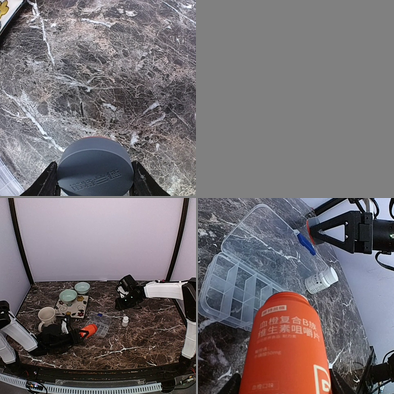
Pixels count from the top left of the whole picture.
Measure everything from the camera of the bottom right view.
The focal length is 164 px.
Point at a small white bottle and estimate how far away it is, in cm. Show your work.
Position in the image: (321, 281)
Endpoints: (306, 288), (336, 273)
Size in the image = sqrt((336 - 306)^2 + (288 - 273)^2) = 34 px
True size: about 6.2 cm
Depth = focal length * true size / size in the image = 164 * 6.2 / 34 = 29.9 cm
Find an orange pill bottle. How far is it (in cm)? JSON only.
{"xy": [286, 355], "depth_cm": 7.5}
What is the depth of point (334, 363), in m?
0.289
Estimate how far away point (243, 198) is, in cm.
26.2
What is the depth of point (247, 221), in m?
0.246
